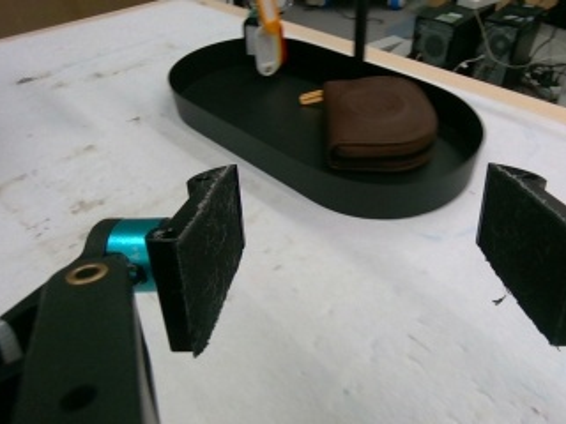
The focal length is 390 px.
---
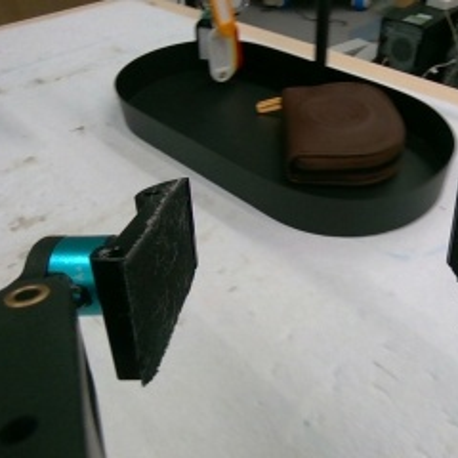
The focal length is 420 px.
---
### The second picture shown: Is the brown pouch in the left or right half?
right

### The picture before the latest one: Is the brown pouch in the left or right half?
right

